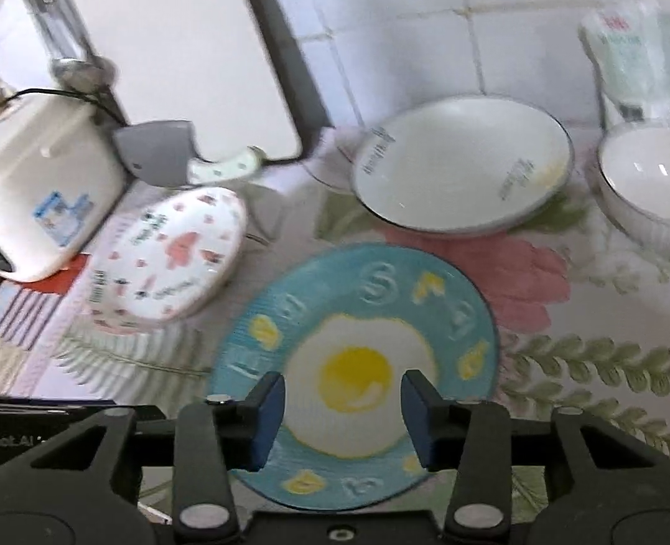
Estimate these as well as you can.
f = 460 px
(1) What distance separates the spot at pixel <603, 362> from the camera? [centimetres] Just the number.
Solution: 26.3
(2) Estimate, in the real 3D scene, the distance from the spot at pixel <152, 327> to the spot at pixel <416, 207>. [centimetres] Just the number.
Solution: 27.7
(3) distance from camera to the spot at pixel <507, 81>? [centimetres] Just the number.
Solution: 42.8
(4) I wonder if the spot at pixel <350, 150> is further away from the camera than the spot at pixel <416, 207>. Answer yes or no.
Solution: Yes.
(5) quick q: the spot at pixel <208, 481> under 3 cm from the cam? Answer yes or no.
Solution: No.
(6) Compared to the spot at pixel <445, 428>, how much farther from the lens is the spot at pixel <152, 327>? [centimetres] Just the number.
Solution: 33.5
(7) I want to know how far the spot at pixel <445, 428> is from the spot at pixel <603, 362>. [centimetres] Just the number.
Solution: 22.7
